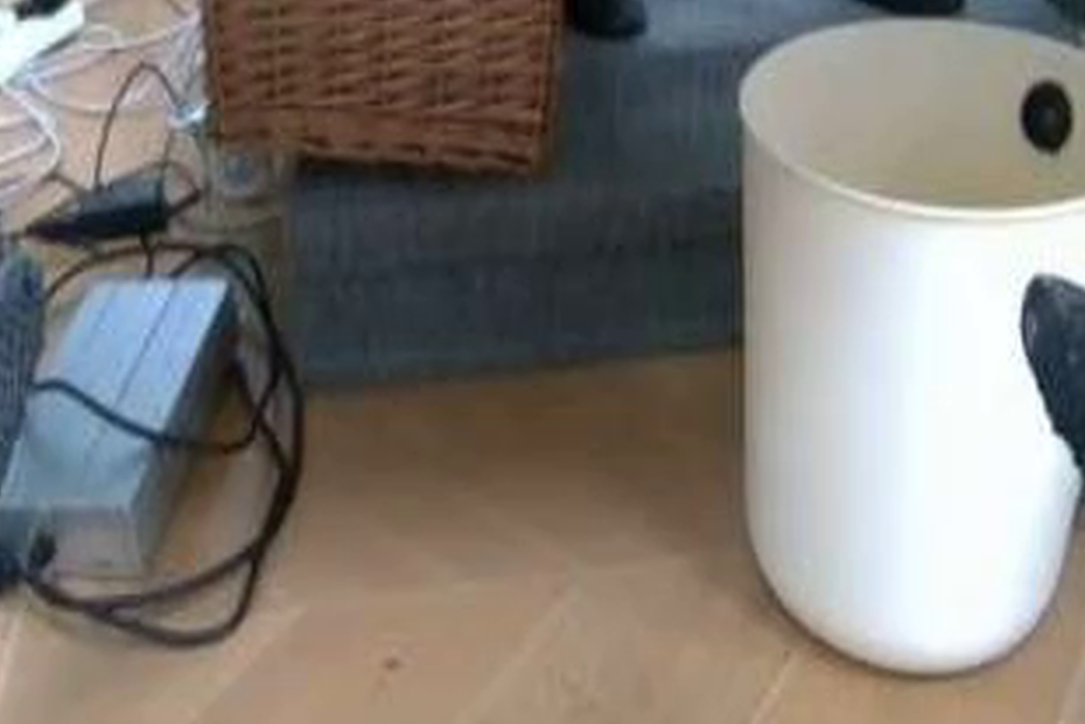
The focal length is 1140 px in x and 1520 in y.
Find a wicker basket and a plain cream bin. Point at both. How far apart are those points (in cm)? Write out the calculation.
Wicker basket: at (376, 1), depth ~ 92.4 cm
Plain cream bin: at (915, 484), depth ~ 63.0 cm
Difference in the image plane ~ 40.1 cm
Depth difference = 92.4 - 63.0 = 29.4 cm
Total distance = sqrt(difference in the image plane**2 + depth difference**2) = sqrt(40.1**2 + 29.4**2) = 49.7 cm
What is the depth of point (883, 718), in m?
0.683
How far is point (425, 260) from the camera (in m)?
0.948
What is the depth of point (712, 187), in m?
0.940
